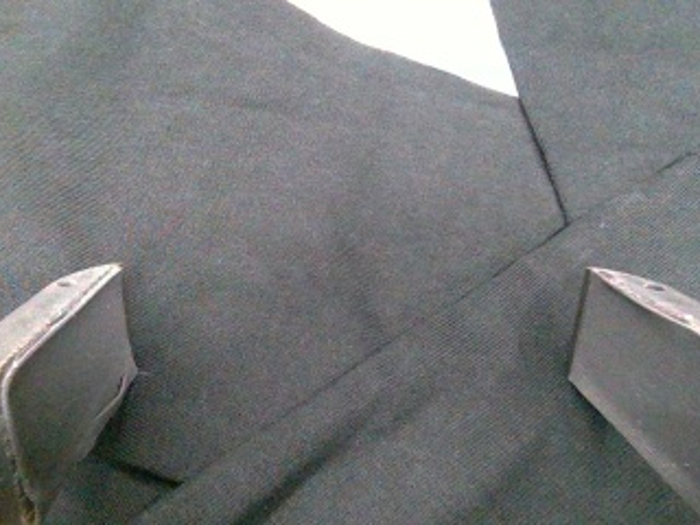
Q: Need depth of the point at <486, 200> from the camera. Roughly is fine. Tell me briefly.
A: I'd say 109 mm.
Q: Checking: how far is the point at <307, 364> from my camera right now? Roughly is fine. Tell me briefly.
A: 92 mm from the camera.
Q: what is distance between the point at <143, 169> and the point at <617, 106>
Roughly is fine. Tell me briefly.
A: Looks like 117 mm.
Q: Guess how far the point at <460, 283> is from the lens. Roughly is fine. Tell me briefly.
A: Close to 101 mm.
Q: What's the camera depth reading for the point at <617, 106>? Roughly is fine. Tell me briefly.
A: Around 125 mm.
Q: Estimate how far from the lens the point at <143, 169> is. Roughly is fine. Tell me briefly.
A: Around 103 mm.
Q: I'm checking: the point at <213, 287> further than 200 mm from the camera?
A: no
